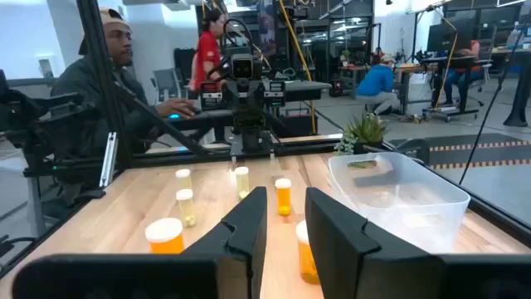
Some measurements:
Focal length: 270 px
What's the depth of the round white cap located at (283, 183) in this frame, in inches? Just the number.
18.5
